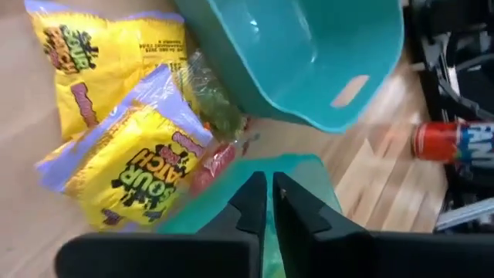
Does the yellow packet located at (119, 168) stretch wider than 15 centimetres?
a. No
b. Yes
a
